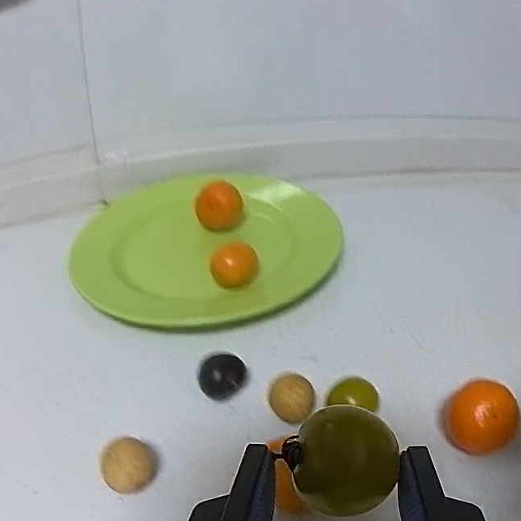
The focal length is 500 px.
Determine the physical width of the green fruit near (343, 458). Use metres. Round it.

I'd estimate 0.03 metres.

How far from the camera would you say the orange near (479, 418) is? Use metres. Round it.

That's 0.24 metres.

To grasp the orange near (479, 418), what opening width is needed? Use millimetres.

That'd be about 41 millimetres.

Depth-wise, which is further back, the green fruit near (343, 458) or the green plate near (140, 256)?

The green plate is the farther one.

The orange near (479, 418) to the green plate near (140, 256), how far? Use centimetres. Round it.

Roughly 28 centimetres.

